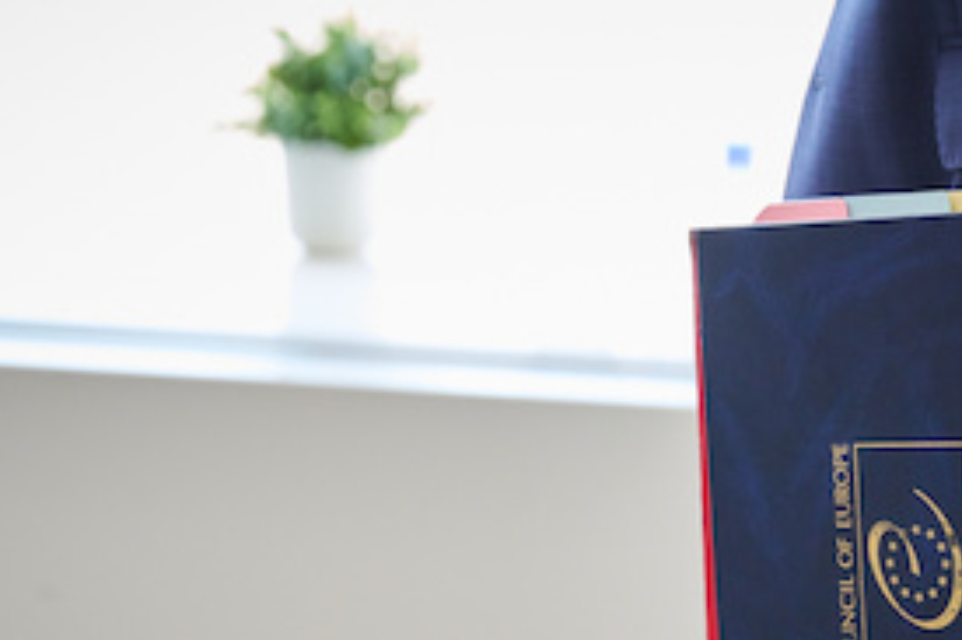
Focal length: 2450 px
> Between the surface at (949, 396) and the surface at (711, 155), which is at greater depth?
surface at (711, 155)
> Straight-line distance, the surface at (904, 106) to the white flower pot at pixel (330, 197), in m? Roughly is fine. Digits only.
0.9
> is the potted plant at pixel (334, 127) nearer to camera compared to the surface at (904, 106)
Nope
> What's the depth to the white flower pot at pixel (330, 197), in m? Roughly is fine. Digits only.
1.9
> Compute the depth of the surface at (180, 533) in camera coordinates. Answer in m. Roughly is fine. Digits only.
1.7
